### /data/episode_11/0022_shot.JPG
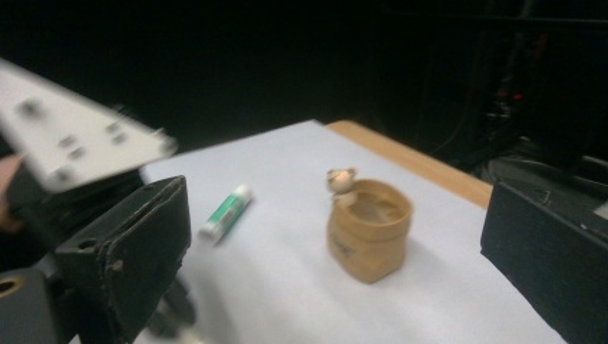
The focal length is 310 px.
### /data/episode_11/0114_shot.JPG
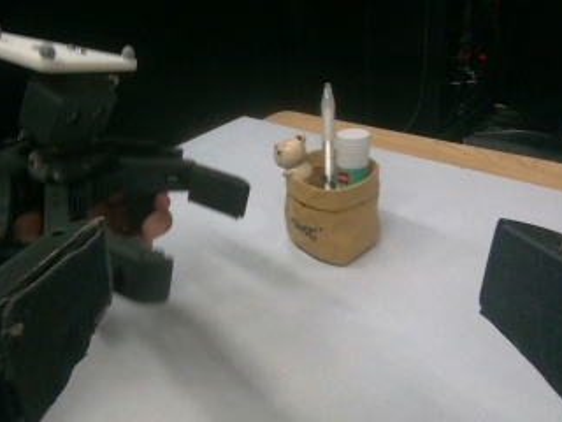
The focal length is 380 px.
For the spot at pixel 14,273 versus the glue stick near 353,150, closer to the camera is the spot at pixel 14,273.
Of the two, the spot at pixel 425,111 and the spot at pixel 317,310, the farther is the spot at pixel 425,111.
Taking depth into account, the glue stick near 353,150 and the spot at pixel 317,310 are twelve centimetres apart.
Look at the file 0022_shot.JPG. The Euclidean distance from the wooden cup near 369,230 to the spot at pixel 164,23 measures ninety-three centimetres.
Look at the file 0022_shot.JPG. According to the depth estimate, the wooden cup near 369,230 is twenty-seven centimetres from the camera.
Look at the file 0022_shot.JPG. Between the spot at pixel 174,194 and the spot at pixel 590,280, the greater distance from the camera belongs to the spot at pixel 174,194.
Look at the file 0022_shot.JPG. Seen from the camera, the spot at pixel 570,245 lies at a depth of six centimetres.
